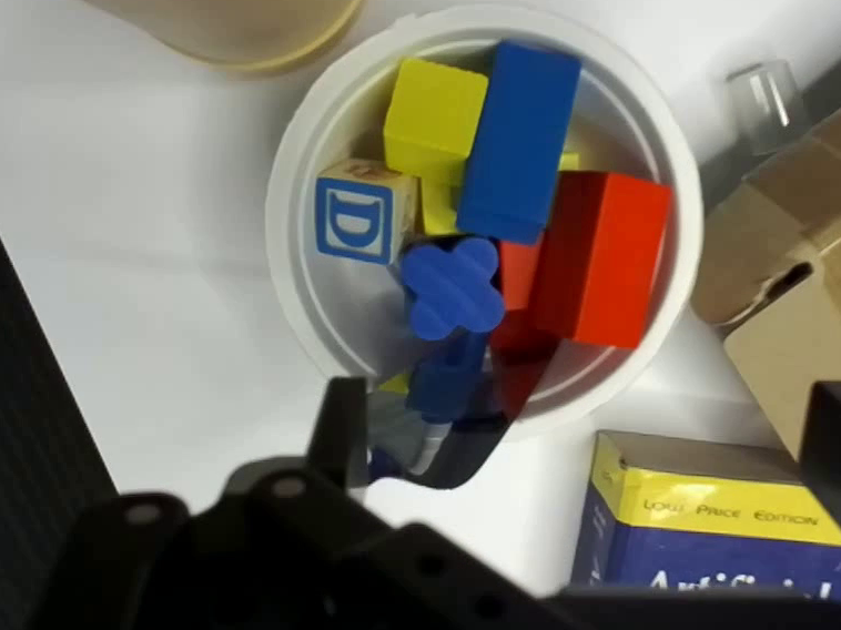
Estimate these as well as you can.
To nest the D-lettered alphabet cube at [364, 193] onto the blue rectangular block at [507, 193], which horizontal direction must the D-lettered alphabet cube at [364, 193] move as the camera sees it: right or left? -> Right.
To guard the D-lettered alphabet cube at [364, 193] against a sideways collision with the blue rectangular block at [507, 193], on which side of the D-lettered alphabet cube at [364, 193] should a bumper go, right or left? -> Right.
